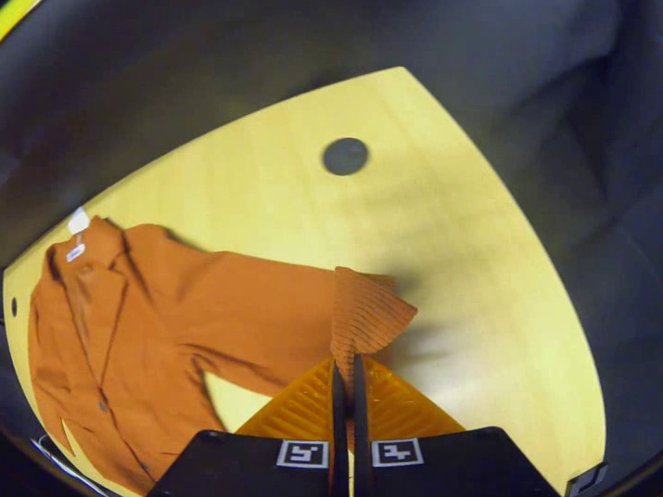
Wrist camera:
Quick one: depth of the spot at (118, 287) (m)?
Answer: 0.310 m
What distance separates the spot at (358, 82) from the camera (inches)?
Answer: 14.1 in
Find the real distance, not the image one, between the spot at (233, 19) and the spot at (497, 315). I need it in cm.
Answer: 41.9 cm
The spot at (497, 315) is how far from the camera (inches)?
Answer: 9.1 in
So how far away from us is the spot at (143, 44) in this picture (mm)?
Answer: 182 mm
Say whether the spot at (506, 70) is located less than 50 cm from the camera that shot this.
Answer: Yes
